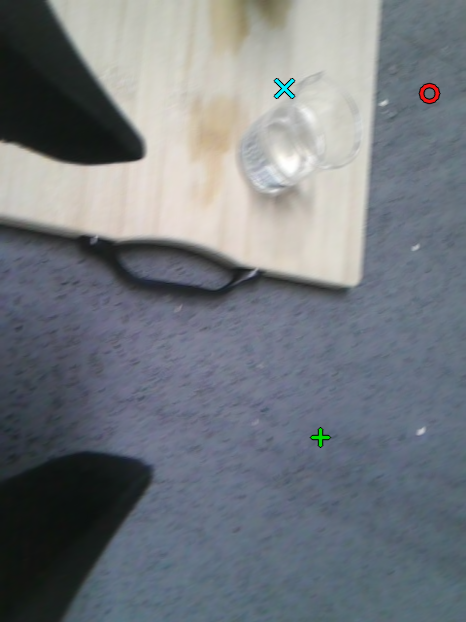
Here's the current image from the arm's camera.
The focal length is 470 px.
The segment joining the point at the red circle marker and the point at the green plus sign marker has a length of 310 millimetres.
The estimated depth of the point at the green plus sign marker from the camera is 347 millimetres.
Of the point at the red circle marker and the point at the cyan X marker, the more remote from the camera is the point at the red circle marker.
